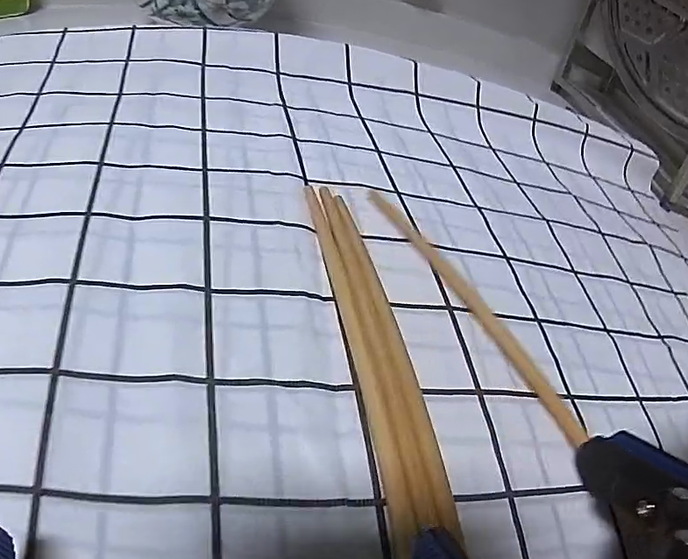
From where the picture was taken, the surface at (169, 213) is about 20.4 centimeters away.
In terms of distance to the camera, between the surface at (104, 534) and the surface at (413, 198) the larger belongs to the surface at (413, 198).
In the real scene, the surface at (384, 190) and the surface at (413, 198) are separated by 1.5 centimeters, point to point.
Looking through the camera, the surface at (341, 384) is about 16.6 centimeters away.
